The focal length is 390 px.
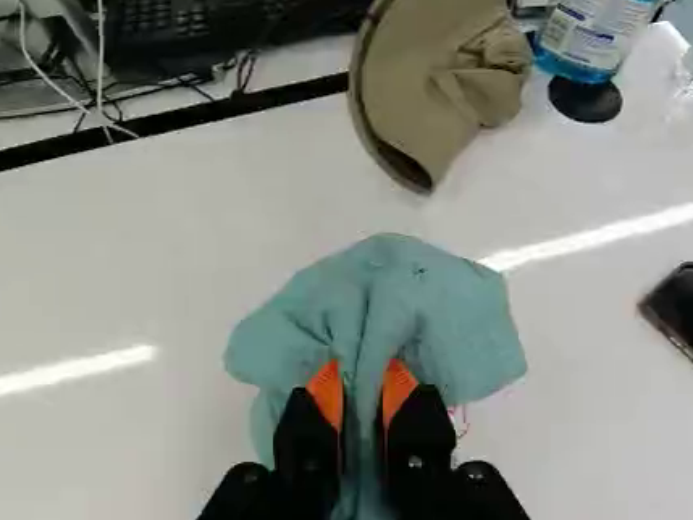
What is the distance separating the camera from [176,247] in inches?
16.05

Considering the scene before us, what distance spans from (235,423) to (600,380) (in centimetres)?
32.7

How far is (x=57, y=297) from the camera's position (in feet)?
1.259

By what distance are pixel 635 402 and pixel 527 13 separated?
0.507 meters

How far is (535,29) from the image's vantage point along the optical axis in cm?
53.9

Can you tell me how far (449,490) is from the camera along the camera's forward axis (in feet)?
0.359

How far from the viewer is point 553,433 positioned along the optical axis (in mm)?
308

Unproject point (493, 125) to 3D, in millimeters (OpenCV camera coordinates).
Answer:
(172, -155, 465)

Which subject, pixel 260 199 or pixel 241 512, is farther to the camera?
pixel 260 199

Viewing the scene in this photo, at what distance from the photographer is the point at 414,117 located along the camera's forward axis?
1.464ft

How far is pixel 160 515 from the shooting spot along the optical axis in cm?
29.0

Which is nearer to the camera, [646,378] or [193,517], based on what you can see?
[193,517]

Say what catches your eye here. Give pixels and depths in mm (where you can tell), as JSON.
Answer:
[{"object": "tan hat", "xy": [449, 58], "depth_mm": 475}, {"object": "blue-labelled bottle", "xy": [604, 7], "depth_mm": 422}, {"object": "green towel", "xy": [401, 301]}]

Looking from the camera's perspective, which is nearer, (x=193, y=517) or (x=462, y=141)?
(x=193, y=517)

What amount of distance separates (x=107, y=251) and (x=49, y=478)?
216mm

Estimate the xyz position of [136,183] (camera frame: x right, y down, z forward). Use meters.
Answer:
(-0.232, -0.083, 0.448)

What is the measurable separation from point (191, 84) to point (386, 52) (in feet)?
0.795

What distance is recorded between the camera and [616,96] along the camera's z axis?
48.7 centimetres
